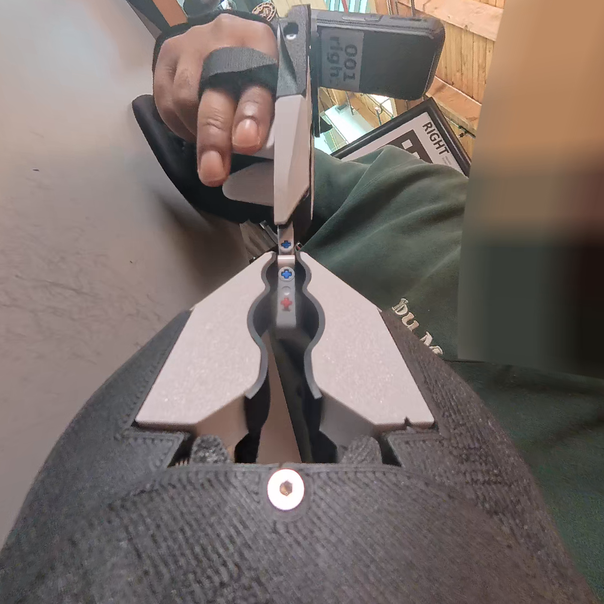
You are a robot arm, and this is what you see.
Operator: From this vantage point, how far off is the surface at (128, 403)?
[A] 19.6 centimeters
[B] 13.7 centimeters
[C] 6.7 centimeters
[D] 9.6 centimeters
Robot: C
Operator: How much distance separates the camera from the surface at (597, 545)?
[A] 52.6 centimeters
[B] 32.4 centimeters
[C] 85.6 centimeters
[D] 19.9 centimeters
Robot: D
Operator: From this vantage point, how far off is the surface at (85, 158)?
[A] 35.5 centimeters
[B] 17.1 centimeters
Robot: B
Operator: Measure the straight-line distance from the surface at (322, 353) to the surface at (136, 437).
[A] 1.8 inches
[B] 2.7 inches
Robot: A
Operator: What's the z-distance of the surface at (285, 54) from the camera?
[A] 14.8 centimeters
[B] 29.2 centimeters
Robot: A
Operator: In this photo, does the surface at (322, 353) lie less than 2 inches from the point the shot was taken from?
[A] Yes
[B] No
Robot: B
